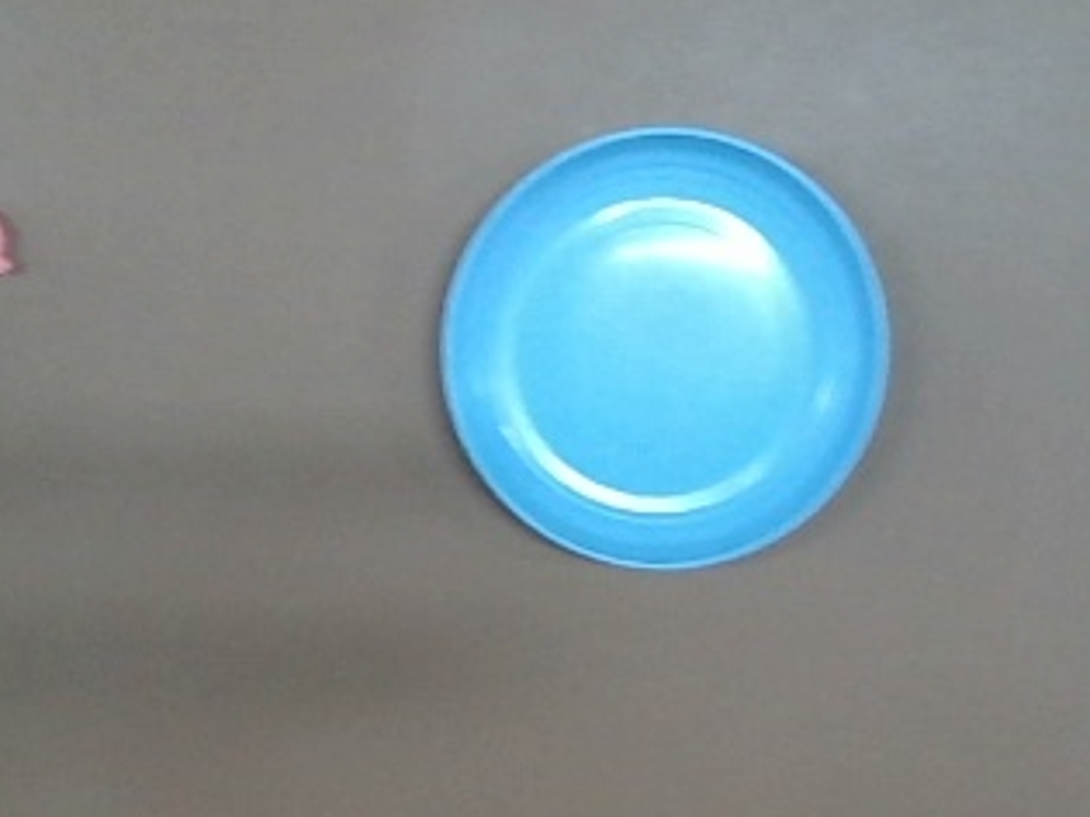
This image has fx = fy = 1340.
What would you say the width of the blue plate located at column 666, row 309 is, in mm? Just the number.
198
